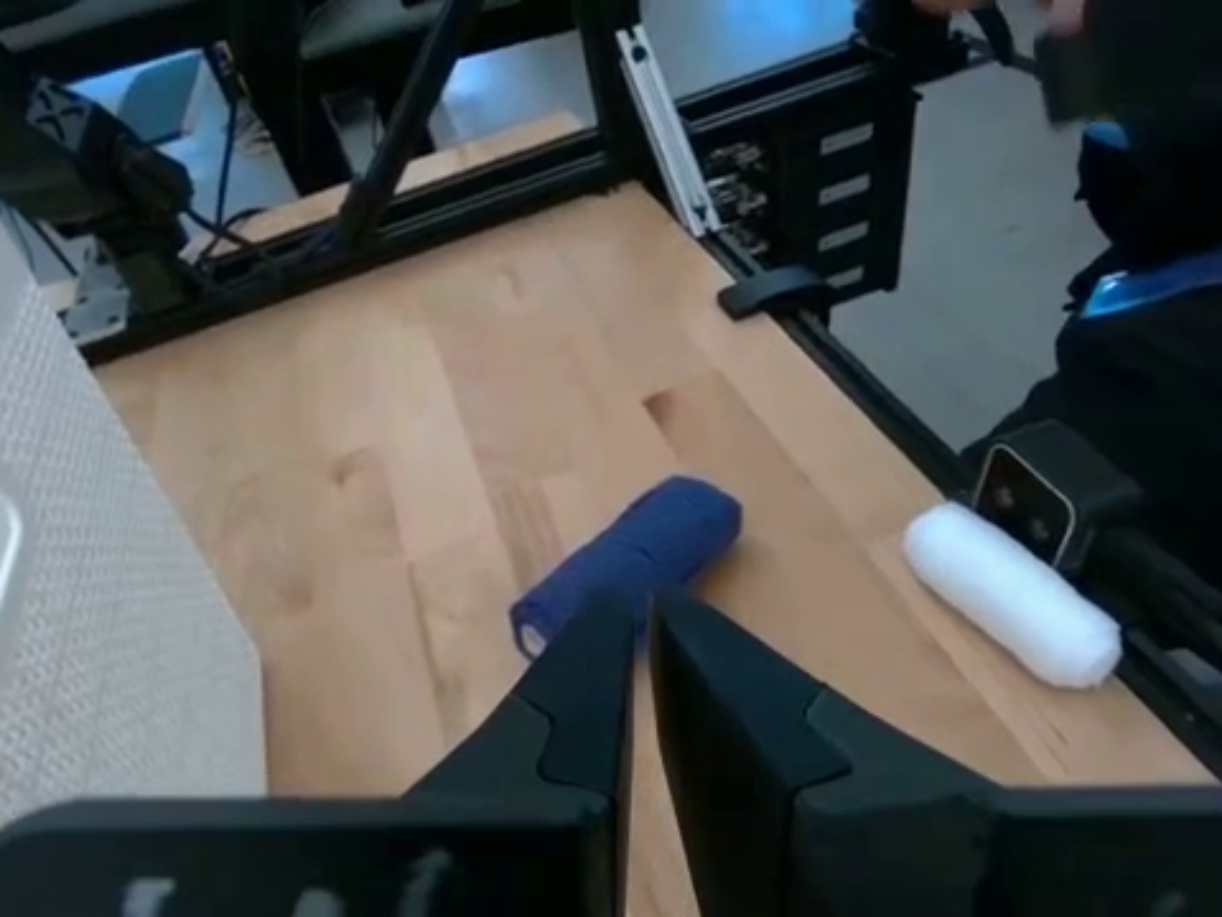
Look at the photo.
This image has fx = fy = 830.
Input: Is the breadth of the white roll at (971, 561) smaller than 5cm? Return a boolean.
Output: true
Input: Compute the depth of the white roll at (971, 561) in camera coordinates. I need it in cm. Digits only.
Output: 29.3
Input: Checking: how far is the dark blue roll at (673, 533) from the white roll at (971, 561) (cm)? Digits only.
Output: 10.8
